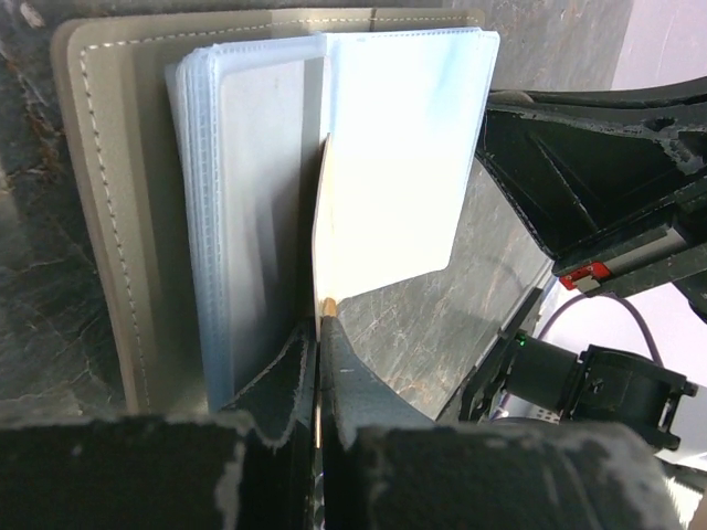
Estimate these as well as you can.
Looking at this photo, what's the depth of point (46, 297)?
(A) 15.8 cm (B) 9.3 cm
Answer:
B
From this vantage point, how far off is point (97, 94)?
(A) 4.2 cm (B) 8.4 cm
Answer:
B
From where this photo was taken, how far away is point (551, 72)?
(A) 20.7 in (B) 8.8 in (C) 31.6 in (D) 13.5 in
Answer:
D
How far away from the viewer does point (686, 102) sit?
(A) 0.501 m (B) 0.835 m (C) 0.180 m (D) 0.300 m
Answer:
C
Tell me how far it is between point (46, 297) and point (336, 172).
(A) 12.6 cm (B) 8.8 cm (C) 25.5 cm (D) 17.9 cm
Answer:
B
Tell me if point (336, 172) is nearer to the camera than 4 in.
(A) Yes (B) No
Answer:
B
